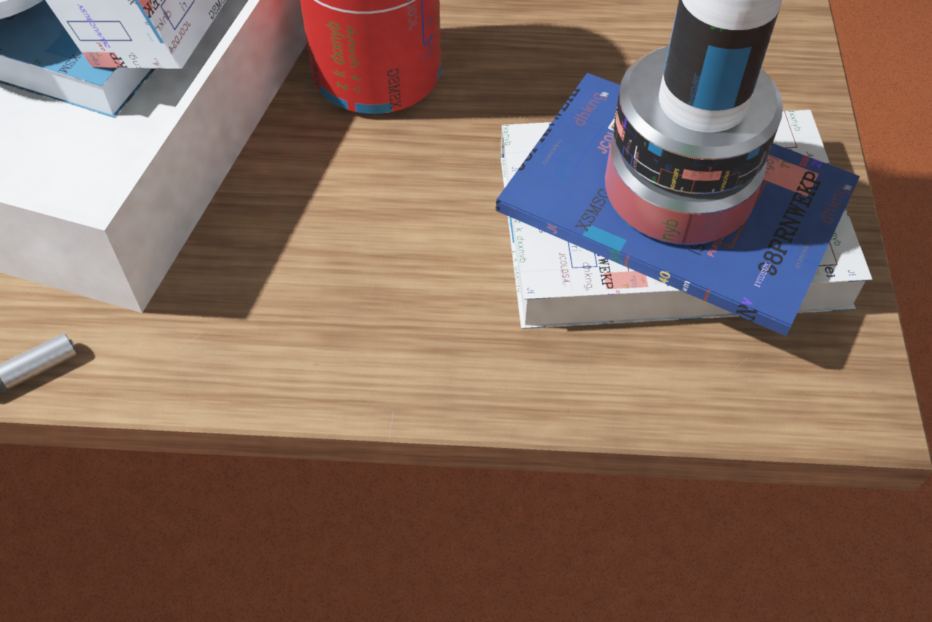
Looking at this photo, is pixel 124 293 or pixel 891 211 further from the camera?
pixel 891 211

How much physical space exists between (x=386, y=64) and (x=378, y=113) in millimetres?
41

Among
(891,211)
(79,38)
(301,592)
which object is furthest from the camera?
(891,211)

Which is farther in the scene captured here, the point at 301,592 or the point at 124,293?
the point at 301,592

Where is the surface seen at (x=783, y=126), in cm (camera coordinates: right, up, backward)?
(19.5, 11.4, -63.0)

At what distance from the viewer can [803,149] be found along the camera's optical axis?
24.36 inches

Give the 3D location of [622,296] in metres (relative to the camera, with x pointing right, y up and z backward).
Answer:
(0.086, 0.008, -0.563)

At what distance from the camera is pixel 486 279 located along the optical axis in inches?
23.62

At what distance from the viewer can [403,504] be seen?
1188mm

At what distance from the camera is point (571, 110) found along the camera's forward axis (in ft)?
2.046

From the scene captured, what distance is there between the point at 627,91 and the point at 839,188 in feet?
0.487

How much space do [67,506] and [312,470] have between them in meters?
0.283

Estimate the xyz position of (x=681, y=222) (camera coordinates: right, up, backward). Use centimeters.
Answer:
(11.5, 4.7, -54.5)

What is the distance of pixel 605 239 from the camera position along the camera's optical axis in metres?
0.567

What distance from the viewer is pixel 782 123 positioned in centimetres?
63.1

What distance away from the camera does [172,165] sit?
0.575 metres

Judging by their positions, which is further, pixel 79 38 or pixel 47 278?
pixel 79 38

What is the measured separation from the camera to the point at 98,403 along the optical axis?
55.2cm

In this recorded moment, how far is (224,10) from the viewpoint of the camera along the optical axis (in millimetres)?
730

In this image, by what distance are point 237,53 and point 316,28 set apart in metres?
0.051

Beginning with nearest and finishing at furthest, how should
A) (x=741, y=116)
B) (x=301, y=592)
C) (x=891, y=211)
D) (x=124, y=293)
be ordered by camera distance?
1. (x=741, y=116)
2. (x=124, y=293)
3. (x=301, y=592)
4. (x=891, y=211)

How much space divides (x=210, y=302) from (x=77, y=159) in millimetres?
147

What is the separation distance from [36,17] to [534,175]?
357mm
